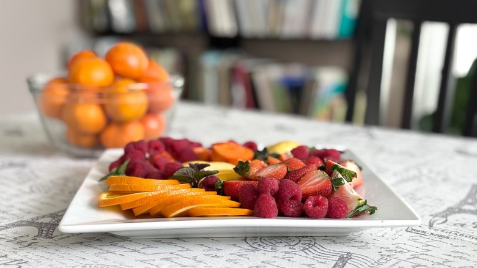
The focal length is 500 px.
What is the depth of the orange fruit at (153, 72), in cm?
90.0
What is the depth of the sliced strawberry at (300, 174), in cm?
56.7
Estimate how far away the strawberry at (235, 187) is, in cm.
56.5
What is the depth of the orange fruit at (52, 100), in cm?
86.0
